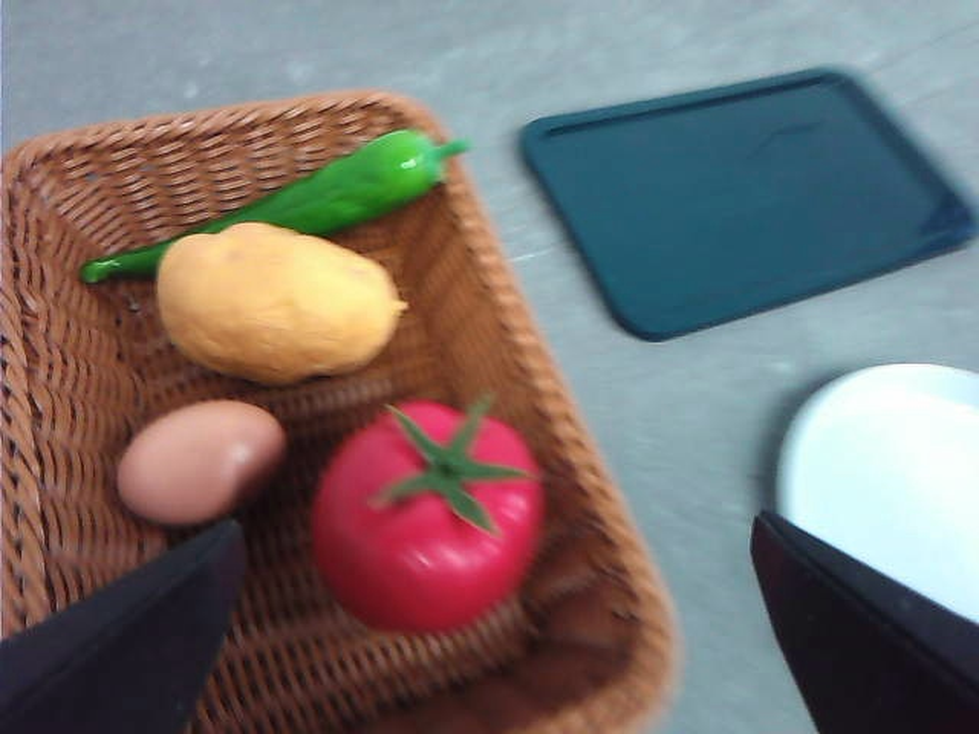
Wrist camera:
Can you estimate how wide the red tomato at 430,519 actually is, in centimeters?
7.7 centimeters
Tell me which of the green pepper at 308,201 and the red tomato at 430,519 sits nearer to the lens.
The red tomato
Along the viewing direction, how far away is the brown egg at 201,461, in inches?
10.0 inches
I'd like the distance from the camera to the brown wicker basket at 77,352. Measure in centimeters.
27.7 centimeters
